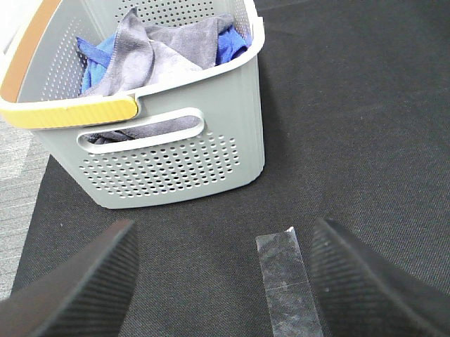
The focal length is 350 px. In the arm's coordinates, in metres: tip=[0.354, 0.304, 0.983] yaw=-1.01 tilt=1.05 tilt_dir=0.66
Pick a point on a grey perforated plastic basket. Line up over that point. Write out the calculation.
Grey perforated plastic basket: pixel (183, 169)
Where the gripper would land: below the image
Offset right in the image ≈ -0.072 m
Offset up in the image ≈ 0.181 m
Image right, in the arm's axes = (cos(yaw), sin(yaw)) = (cos(-1.01), sin(-1.01)) = (0.532, -0.847)
Image up, in the arm's axes = (-sin(yaw), cos(yaw)) = (0.847, 0.532)
Move = offset right · image right + offset up · image up = -0.072 · (0.532, -0.847) + 0.181 · (0.847, 0.532) = (0.115, 0.157) m
Goal = tip + move = (0.354, 0.304) + (0.115, 0.157) = (0.469, 0.461) m
Distance to move = √(0.115² + 0.157²) = 0.195 m
Lined up to begin with (within 0.02 m)? 0.195 ≥ 0.02, so no
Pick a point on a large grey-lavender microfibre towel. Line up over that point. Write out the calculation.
Large grey-lavender microfibre towel: pixel (165, 57)
Where the gripper would land: below the image
Offset right in the image ≈ -0.106 m
Offset up in the image ≈ 0.364 m
Image right, in the arm's axes = (cos(yaw), sin(yaw)) = (cos(-1.01), sin(-1.01)) = (0.532, -0.847)
Image up, in the arm's axes = (-sin(yaw), cos(yaw)) = (0.847, 0.532)
Move = offset right · image right + offset up · image up = -0.106 · (0.532, -0.847) + 0.364 · (0.847, 0.532) = (0.252, 0.283) m
Goal = tip + move = (0.354, 0.304) + (0.252, 0.283) = (0.606, 0.587) m
Distance to move = √(0.252² + 0.283²) = 0.379 m
Lined up to begin with (within 0.02 m)? 0.379 ≥ 0.02, so no
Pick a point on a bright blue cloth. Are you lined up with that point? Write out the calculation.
Bright blue cloth: pixel (232, 42)
Where the gripper would land: below the image
Offset right in the image ≈ -0.012 m
Offset up in the image ≈ 0.403 m
Image right, in the arm's axes = (cos(yaw), sin(yaw)) = (cos(-1.01), sin(-1.01)) = (0.532, -0.847)
Image up, in the arm's axes = (-sin(yaw), cos(yaw)) = (0.847, 0.532)
Move = offset right · image right + offset up · image up = -0.012 · (0.532, -0.847) + 0.403 · (0.847, 0.532) = (0.335, 0.225) m
Goal = tip + move = (0.354, 0.304) + (0.335, 0.225) = (0.689, 0.529) m
Distance to move = √(0.335² + 0.225²) = 0.404 m
Lined up (within 0.02 m)? 0.404 ≥ 0.02, so no
